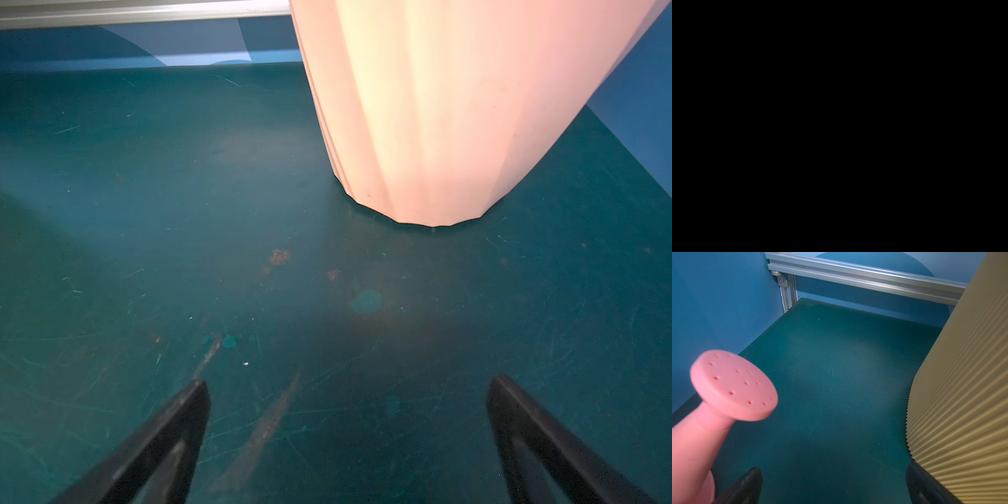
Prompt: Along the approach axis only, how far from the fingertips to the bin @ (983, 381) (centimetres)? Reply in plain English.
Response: Around 2.4 centimetres forward.

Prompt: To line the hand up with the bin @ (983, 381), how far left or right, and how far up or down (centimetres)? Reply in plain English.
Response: 10.1 centimetres to the right and 5.0 centimetres up, then it's aligned.

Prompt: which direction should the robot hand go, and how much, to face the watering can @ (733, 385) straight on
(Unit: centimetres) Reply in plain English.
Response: About 4.7 centimetres to the left and 5.8 centimetres up.

